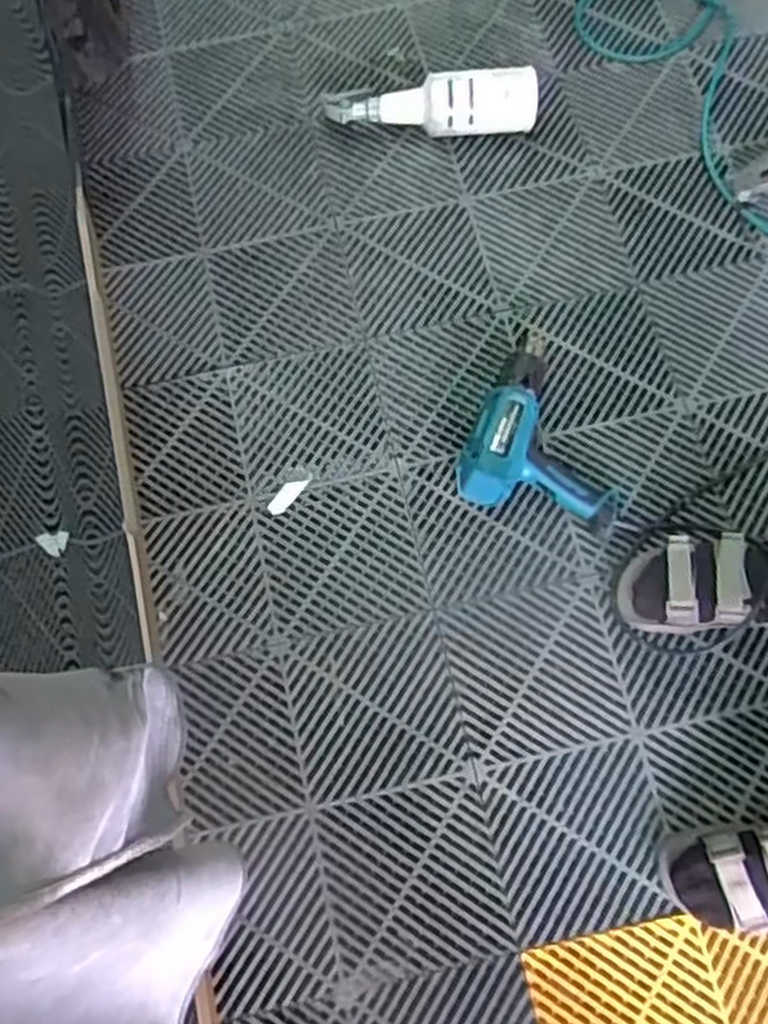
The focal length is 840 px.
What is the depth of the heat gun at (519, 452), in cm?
112.1
